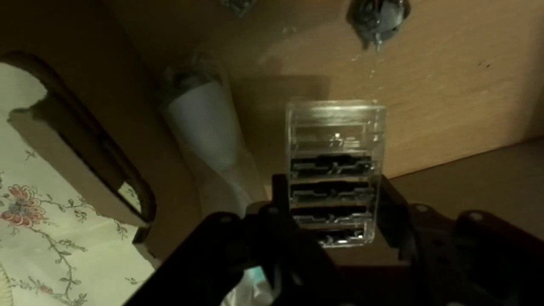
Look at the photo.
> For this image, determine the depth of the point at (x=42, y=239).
Roughly 27.4 cm.
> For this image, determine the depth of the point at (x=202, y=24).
Roughly 17.7 cm.
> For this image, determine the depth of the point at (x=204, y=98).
Roughly 17.5 cm.
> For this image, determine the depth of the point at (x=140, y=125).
Roughly 16.5 cm.
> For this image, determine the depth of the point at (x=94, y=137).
Roughly 12.7 cm.
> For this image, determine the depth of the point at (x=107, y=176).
Roughly 12.3 cm.
